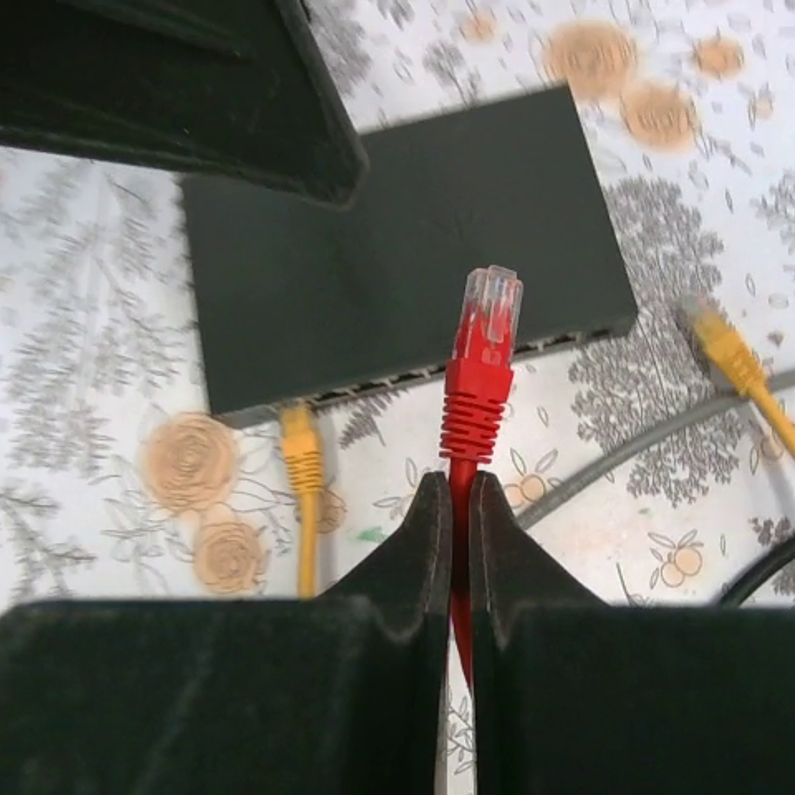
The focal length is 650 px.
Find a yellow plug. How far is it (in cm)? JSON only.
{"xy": [295, 443], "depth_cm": 23.6}
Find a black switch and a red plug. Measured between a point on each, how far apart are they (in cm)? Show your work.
Black switch: at (404, 231), depth ≈ 24.3 cm
Red plug: at (486, 348), depth ≈ 14.1 cm
Gap across the image ≈ 6.0 cm
Depth gap = 24.3 − 14.1 = 10.2 cm
Total distance = √(gap across the image² + depth gap²) = √(6.0² + 10.2²) = 11.8 cm
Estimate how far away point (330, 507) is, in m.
0.25
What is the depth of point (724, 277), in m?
0.26
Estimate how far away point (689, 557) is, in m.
0.23
